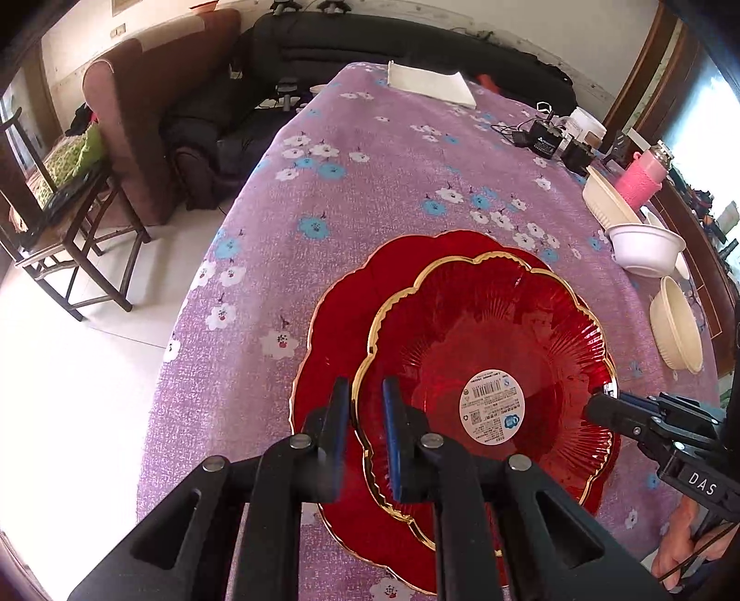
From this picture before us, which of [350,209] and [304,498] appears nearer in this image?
[304,498]

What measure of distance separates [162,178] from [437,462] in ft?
4.613

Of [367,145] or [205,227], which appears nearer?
[367,145]

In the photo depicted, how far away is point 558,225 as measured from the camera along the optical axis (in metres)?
0.272

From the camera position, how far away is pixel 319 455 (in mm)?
73

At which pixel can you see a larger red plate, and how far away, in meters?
(337, 324), 0.126 meters

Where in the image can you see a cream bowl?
(675, 324)

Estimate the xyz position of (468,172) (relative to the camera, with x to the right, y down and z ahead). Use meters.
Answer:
(0.114, -0.158, 0.281)

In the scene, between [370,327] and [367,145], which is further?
[367,145]

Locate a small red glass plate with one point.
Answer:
(485, 333)

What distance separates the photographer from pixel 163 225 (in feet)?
3.536

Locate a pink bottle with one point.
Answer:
[643,176]

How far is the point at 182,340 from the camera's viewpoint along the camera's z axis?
0.150 metres

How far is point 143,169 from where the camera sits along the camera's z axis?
30.10 inches

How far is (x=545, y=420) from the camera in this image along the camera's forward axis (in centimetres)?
14.2

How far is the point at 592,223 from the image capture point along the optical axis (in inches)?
11.27

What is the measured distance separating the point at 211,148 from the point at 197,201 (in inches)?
13.10

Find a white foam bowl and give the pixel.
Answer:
(647, 250)

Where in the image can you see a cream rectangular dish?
[606,199]

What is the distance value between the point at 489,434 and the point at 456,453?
0.085 meters

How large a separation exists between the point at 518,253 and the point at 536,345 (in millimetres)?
60

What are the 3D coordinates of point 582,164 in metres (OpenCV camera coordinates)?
(0.390, -0.267, 0.356)

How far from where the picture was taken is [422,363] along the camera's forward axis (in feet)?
0.478
